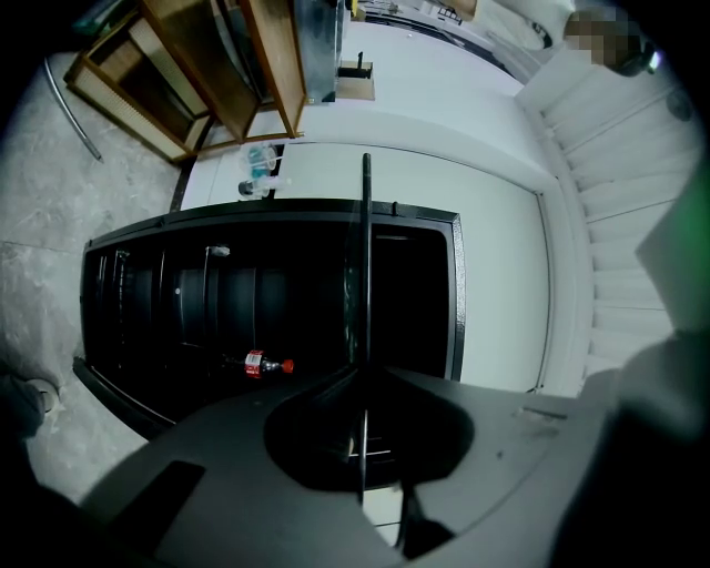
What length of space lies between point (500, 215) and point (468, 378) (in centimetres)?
112.6

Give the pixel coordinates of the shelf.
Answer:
[363, 277]

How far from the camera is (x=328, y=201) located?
0.711ft

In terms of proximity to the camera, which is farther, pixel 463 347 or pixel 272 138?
pixel 272 138

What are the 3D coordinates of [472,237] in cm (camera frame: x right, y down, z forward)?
(70.3, -27.4, 89.0)

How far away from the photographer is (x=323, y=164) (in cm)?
81.8

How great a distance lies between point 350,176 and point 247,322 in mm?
849

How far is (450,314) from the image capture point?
225 millimetres

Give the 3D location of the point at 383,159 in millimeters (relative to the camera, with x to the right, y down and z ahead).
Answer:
(157, -739, 862)

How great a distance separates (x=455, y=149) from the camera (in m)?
0.811

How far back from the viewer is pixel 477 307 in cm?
86.4

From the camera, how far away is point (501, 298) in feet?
2.920

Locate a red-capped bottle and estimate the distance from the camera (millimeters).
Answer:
(263, 363), 303 millimeters

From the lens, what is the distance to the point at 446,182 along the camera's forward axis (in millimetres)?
895

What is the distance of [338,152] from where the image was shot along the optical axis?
83.5 centimetres

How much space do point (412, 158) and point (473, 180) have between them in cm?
46.8

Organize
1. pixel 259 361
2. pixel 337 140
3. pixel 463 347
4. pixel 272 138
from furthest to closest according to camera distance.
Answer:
pixel 337 140 → pixel 272 138 → pixel 259 361 → pixel 463 347

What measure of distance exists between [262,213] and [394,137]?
1023 millimetres

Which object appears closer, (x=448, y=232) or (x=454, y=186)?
(x=448, y=232)
